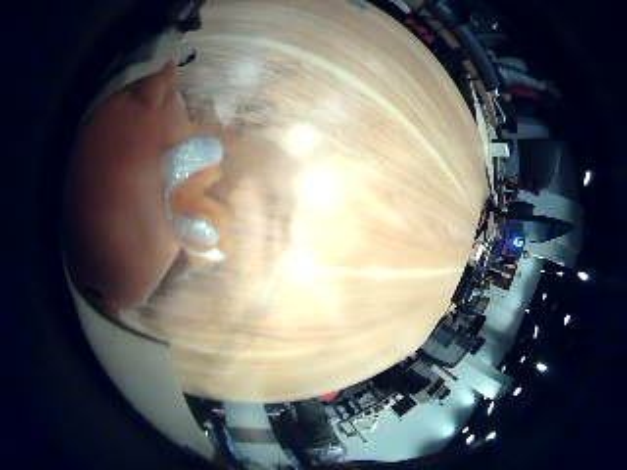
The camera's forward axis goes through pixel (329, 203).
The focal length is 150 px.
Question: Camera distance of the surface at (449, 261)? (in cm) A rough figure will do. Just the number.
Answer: 23

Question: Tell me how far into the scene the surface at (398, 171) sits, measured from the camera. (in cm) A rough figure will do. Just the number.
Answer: 13

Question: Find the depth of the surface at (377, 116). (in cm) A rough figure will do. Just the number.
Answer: 11

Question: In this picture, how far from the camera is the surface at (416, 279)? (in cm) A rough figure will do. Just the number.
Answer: 18

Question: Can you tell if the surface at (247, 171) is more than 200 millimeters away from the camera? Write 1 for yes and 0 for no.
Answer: 0

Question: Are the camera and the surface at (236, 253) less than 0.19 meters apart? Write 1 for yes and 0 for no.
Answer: 1

